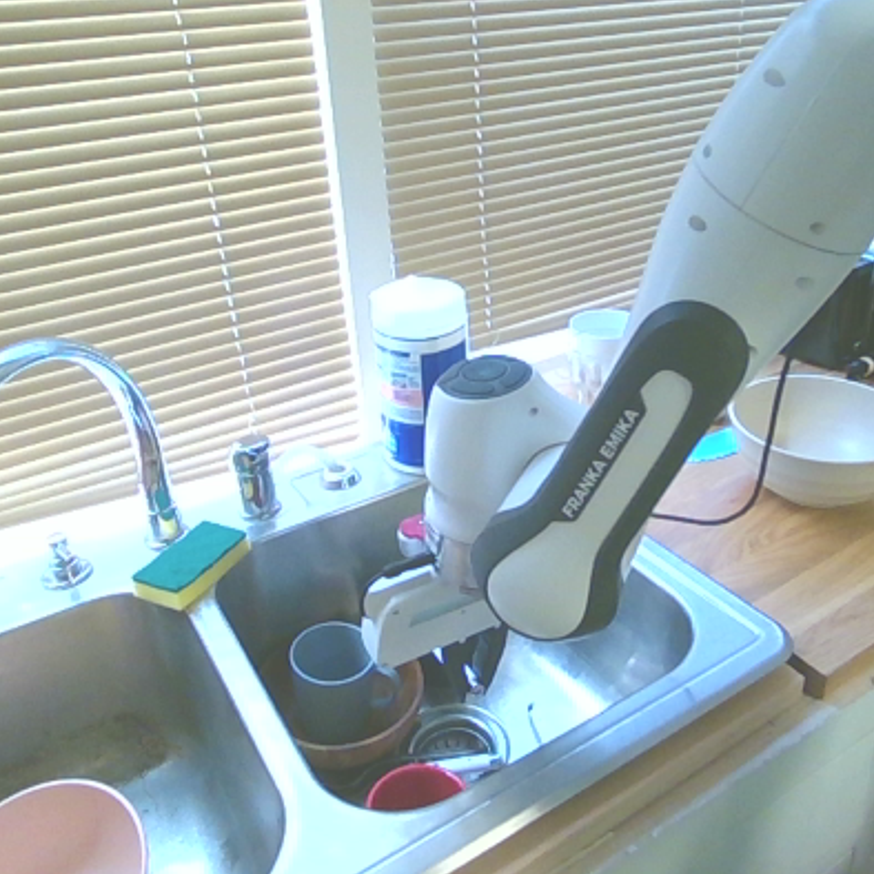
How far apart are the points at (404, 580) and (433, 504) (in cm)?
6.6
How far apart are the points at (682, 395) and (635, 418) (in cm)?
2.8
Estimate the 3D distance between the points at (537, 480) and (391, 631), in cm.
19.7
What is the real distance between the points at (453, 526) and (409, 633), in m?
0.104
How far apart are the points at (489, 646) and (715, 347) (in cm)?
42.5
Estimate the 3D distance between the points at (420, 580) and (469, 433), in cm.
15.1
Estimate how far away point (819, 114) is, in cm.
41.2
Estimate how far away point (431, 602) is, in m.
0.692
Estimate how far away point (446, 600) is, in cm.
70.4
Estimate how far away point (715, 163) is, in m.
0.456
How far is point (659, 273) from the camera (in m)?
0.475
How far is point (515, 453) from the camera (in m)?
0.624
